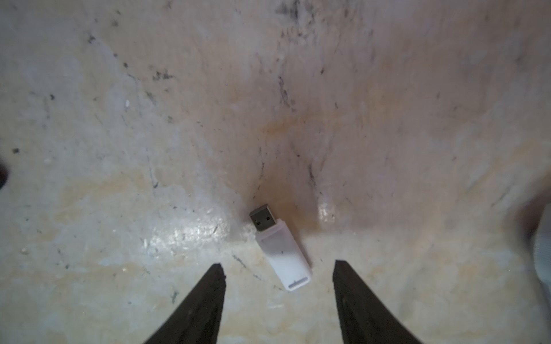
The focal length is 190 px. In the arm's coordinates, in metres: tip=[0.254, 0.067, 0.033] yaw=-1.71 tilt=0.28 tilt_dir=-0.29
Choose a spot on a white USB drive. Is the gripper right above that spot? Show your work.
White USB drive: at (276, 241)
Where the gripper would land: (277, 254)
Error right in the image ≈ 0.000 m
Error up in the image ≈ 0.007 m
Image right, in the arm's axes = (cos(yaw), sin(yaw)) = (cos(-1.71), sin(-1.71)) = (-0.139, -0.990)
Image up, in the arm's axes = (-sin(yaw), cos(yaw)) = (0.990, -0.139)
Move = error right × image right + error up × image up = 0.000 × (-0.139, -0.990) + 0.007 × (0.990, -0.139) = (0.007, -0.001) m
New position = tip + move = (0.254, 0.067) + (0.007, -0.001) = (0.261, 0.066) m
Distance to move = √(0.007² + (-0.001)²) = 0.007 m
Lined up (within 0.02 m)? 0.007 < 0.02, so yes
